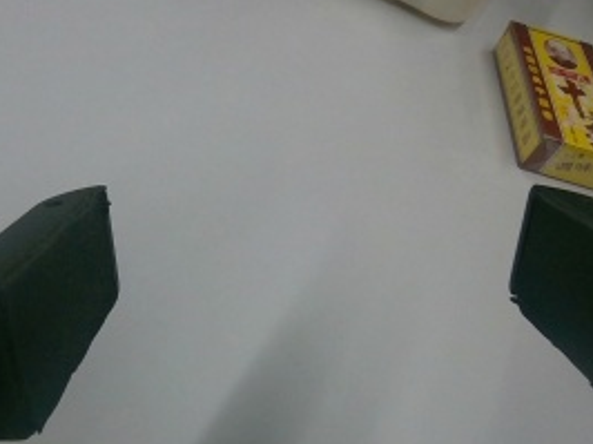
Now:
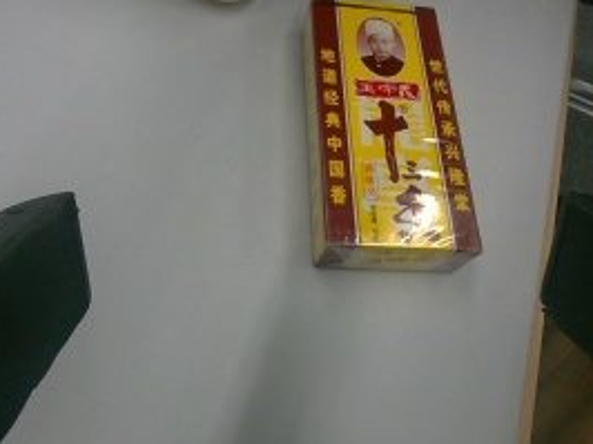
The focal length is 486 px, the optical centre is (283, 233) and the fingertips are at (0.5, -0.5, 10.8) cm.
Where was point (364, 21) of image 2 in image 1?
[547, 39]
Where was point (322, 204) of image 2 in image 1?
[534, 121]
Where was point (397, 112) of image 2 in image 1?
[578, 87]
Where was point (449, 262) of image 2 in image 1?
out of view
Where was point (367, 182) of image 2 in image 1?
[564, 114]
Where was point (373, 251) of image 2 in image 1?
[572, 150]
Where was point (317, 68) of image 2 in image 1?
[521, 55]
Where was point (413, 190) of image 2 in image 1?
out of view
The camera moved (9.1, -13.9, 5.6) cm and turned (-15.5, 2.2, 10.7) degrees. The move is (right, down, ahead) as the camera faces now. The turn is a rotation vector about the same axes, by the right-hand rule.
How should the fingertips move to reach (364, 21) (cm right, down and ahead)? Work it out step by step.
In image 1: (547, 39)
Lens distortion: small
Without the rotation = (547, 39) rotated by (15.5, -2.2, -10.7) degrees = (508, -185)
Disparity in y = -185 - 21 = -206 px
Pixels from centre = -185 - 233 = -418 px
Depth = (focal length · move down - pixels from centre · move ahead) / disparity = (486 · (-13.9) - (-418) · 5.6) / (-206) = (-6755.4 - (-2340.8)) / (-206) = -4414.6 / (-206) = 21.4 cm
Right of the camera = (x - centre x) · depth / focal length = (364 - 283) · 21.4 / 486 = 3.6 cm
Down from the camera = (y - centre y) · depth / focal length = (21 - 233) · 21.4 / 486 = -9.3 cm
From the fingertips = (right, down, depth) - fingertips = (3.6, -9.3, 21.4) - (0.5, -0.5, 10.8) = (3.1, -8.8, 10.6) cm
Between the fingers? no
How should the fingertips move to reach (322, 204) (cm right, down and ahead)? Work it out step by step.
In image 1: (534, 121)
Lens distortion: small
Without the rotation = (534, 121) rotated by (15.5, -2.2, -10.7) degrees = (499, -76)
Disparity in y = -76 - 204 = -280 px
Pixels from centre = -76 - 233 = -309 px
Depth = (focal length · move down - pixels from centre · move ahead) / disparity = (486 · (-13.9) - (-309) · 5.6) / (-280) = (-6755.4 - (-1730.4)) / (-280) = -5025 / (-280) = 17.9 cm
Right of the camera = (x - centre x) · depth / focal length = (322 - 283) · 17.9 / 486 = 1.4 cm
Down from the camera = (y - centre y) · depth / focal length = (204 - 233) · 17.9 / 486 = -1.1 cm
From the fingertips = (right, down, depth) - fingertips = (1.4, -1.1, 17.9) - (0.5, -0.5, 10.8) = (0.9, -0.6, 7.1) cm
Between the fingers? no
